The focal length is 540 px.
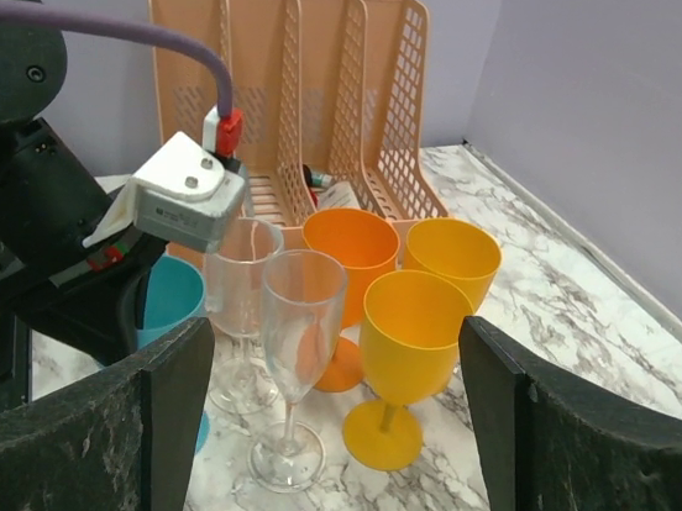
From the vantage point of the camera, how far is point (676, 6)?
2.050 feet

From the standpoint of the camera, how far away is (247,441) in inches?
18.79

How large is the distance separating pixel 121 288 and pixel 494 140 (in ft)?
2.698

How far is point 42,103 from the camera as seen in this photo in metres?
0.209

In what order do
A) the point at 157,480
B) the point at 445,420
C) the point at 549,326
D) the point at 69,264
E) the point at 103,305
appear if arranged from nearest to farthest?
the point at 157,480 < the point at 69,264 < the point at 103,305 < the point at 445,420 < the point at 549,326

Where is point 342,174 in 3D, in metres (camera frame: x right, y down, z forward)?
(0.003, -0.116, 0.770)

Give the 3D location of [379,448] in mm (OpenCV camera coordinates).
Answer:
(35, 175, 482)

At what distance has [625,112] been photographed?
28.12 inches

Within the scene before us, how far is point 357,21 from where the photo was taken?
676mm

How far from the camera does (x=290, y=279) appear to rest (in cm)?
35.3

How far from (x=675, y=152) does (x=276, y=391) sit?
56.6 cm

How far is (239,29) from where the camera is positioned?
0.677m

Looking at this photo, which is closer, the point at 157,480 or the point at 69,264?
the point at 157,480

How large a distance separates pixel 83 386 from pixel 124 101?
2.477ft

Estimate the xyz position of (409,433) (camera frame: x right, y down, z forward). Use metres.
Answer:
(0.064, 0.167, 0.497)

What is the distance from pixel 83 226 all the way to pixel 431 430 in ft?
1.203

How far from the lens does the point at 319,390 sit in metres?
0.527

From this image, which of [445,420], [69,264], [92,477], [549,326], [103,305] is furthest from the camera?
[549,326]

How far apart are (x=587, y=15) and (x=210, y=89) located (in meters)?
0.536

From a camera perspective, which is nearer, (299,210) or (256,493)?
(256,493)

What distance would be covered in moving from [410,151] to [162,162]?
527 millimetres

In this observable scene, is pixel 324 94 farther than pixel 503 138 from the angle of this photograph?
No

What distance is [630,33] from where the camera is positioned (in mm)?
688
